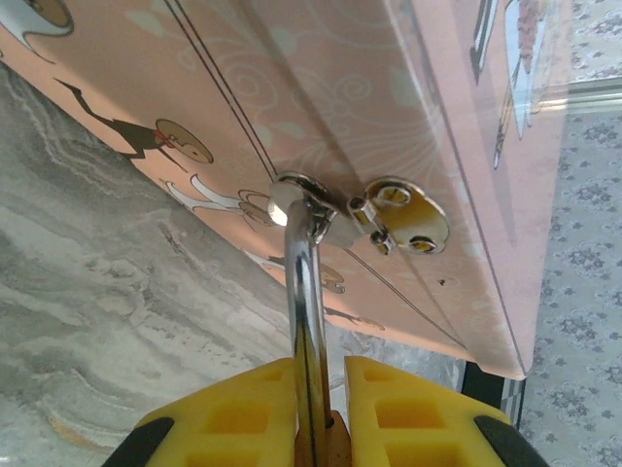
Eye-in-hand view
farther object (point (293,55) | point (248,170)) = Point (248,170)
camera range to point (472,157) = 64 millimetres
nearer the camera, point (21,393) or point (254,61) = Point (254,61)
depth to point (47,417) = 94 millimetres
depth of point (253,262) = 147 millimetres
